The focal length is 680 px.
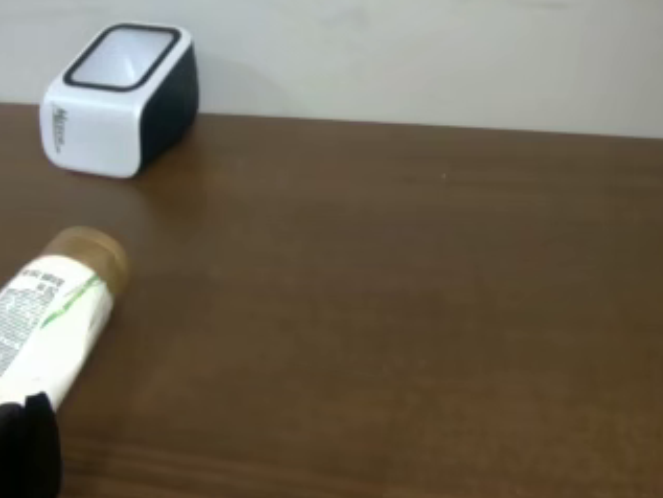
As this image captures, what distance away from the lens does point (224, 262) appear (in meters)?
0.439

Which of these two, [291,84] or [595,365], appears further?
[291,84]

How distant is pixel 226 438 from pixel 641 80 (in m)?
0.458

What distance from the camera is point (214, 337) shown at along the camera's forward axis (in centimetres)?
37.9

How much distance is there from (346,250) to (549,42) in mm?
270

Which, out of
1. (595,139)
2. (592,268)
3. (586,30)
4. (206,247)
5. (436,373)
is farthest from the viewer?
(595,139)

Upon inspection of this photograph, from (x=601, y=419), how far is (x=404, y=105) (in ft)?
1.196

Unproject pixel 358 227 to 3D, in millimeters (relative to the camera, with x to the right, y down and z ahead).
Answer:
(20, -16, 471)

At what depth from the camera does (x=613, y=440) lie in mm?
311

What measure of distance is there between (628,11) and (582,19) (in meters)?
0.037

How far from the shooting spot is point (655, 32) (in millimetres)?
535

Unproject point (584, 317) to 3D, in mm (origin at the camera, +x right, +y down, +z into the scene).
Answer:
(146, 39, 384)

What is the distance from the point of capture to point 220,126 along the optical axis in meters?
0.619

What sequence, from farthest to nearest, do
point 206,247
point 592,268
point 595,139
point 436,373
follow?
point 595,139, point 206,247, point 592,268, point 436,373

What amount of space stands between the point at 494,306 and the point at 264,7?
346mm

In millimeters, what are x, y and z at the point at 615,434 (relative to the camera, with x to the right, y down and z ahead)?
(133, 86, 313)

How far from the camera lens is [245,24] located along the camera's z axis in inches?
23.44

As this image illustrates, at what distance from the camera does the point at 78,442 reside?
12.69 inches

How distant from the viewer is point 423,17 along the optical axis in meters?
0.564

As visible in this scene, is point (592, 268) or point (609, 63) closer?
point (592, 268)

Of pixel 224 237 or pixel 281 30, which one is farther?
pixel 281 30

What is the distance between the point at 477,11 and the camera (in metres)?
0.552

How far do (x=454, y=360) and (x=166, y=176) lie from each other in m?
0.292
